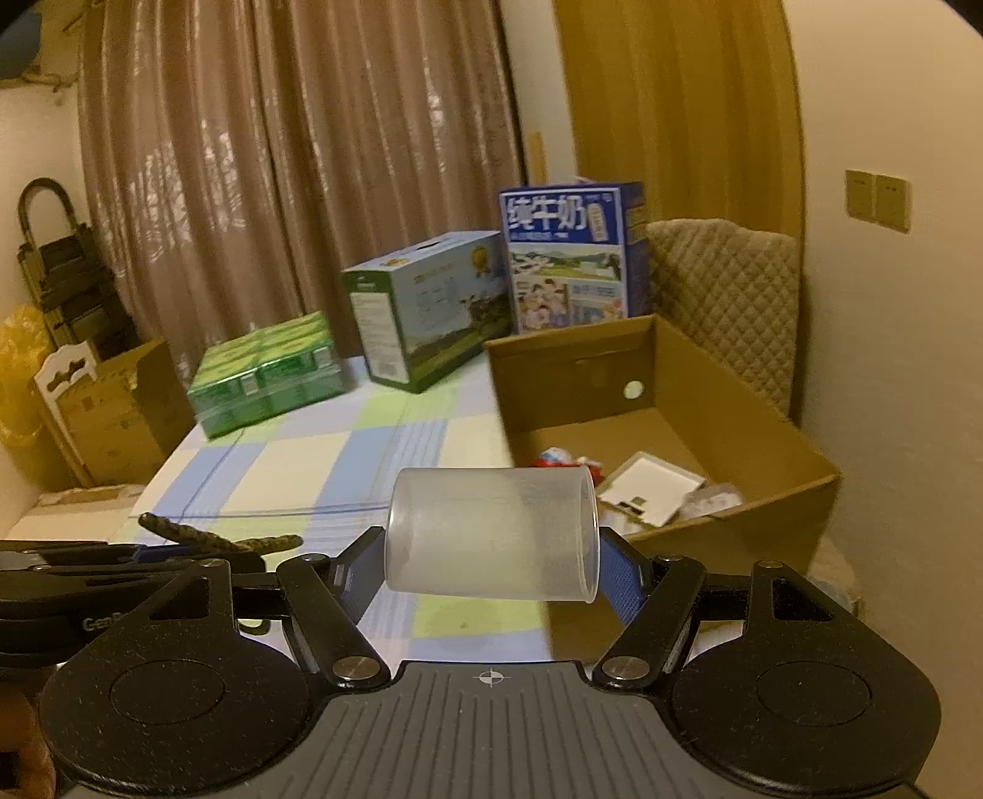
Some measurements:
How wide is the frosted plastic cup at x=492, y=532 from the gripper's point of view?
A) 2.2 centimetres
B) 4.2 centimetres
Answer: B
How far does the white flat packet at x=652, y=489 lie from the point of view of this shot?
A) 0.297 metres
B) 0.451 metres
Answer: B
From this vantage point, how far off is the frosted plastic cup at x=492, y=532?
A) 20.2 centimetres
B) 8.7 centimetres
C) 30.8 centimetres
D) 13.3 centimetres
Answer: D
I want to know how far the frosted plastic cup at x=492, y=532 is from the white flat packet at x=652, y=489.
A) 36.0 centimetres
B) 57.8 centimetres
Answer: A
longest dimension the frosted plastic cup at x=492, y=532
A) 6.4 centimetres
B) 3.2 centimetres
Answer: A
